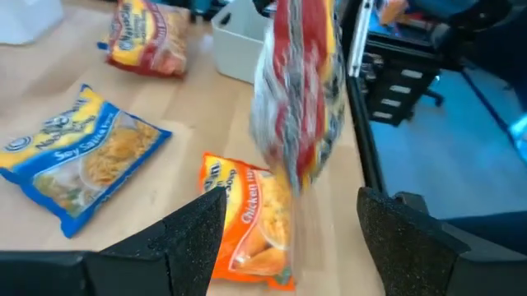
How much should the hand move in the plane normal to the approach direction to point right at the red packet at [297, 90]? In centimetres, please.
0.6 centimetres to the right, then 3.7 centimetres up
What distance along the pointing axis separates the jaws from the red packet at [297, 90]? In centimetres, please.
4.4 centimetres
